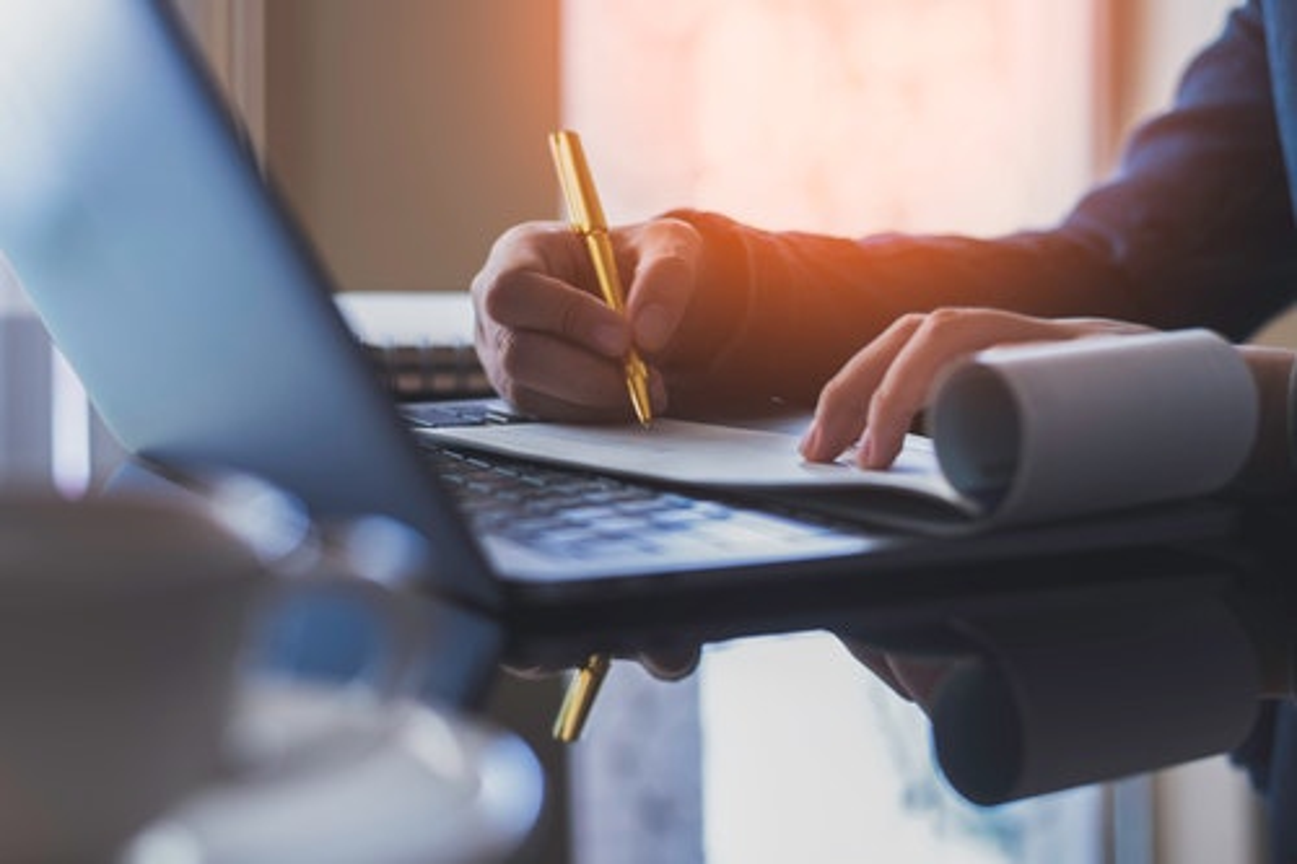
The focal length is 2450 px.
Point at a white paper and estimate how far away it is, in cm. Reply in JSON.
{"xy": [979, 439], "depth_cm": 68.5}
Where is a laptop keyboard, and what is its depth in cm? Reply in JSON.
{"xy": [613, 520], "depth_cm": 70.3}
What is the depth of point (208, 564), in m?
0.489
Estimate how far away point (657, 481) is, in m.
0.750
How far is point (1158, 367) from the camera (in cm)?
70.7
